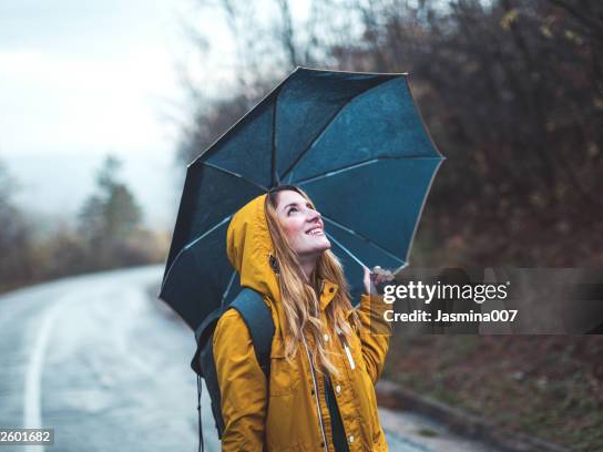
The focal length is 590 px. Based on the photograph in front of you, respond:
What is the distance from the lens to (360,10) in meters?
9.46

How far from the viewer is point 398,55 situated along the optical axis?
34.0 ft

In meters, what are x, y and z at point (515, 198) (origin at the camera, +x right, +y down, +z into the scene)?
(3.99, -0.50, 10.98)

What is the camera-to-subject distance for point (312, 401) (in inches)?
95.8

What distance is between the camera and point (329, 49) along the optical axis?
10768 mm

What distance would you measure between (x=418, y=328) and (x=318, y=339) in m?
7.34

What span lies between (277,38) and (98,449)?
7.71m

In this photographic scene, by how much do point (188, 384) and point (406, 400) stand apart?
3.40 meters

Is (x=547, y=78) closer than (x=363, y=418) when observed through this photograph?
No

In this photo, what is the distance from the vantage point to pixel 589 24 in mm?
5951

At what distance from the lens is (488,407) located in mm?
6575

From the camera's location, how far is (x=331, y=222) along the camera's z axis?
377 cm

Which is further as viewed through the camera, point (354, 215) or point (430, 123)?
point (430, 123)

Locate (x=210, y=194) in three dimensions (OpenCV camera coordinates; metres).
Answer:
(-0.52, -0.18, 3.41)

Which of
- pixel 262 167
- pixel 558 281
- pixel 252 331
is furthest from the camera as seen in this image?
pixel 558 281

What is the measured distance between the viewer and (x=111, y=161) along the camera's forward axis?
58.2 m

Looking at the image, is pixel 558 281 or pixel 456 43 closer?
pixel 558 281

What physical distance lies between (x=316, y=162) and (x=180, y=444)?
160 inches

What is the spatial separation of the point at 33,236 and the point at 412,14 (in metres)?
36.6

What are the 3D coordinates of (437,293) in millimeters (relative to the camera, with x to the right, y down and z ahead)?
(1557, 769, 6785)

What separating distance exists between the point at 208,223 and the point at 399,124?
4.89 feet

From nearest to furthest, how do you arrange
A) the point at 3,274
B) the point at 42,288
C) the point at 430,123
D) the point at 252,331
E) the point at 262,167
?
the point at 252,331 < the point at 262,167 < the point at 430,123 < the point at 42,288 < the point at 3,274

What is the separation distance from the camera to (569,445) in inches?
208
